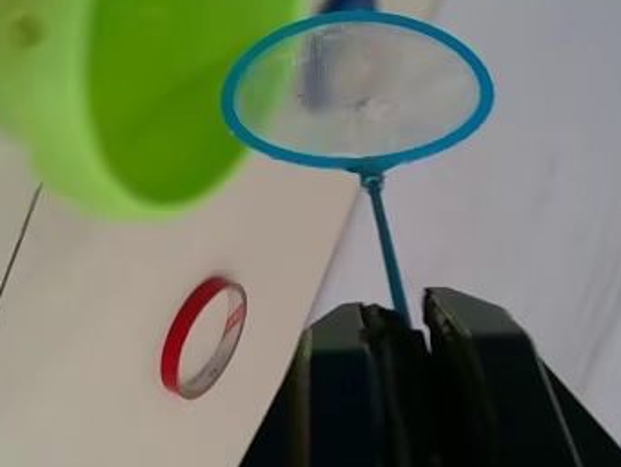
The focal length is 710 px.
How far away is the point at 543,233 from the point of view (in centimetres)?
64.5

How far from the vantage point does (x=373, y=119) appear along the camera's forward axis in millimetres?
194

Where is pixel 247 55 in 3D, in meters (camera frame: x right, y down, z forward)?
(-0.017, -0.048, 0.198)

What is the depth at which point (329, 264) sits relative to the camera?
0.635 meters

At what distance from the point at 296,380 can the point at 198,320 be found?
1.338 feet

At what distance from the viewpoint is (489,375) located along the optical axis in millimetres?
67

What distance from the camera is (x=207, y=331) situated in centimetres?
48.6

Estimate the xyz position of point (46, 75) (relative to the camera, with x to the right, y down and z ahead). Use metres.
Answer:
(-0.061, -0.036, 0.170)

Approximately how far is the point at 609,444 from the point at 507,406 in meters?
0.010

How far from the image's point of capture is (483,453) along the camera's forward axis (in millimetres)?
61

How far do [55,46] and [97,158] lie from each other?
1.34 inches

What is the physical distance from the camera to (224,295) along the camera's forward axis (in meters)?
0.489

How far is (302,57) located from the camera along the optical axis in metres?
0.206

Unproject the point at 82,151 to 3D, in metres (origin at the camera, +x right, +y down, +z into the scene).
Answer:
(-0.058, -0.020, 0.184)

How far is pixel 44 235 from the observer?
1.022ft
